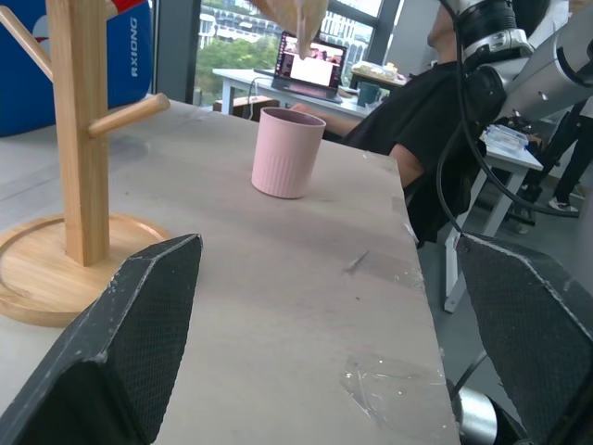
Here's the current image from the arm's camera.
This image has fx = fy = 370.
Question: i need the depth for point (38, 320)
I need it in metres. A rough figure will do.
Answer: 0.21 metres, roughly.

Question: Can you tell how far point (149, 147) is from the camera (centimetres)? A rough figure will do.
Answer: About 49 centimetres.

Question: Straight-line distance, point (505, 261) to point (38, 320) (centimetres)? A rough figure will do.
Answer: Estimated: 24 centimetres.

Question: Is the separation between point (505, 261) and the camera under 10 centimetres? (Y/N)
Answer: Y

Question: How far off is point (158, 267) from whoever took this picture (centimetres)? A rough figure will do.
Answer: Somewhere near 7 centimetres.

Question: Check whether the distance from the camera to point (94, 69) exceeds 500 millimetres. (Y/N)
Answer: N

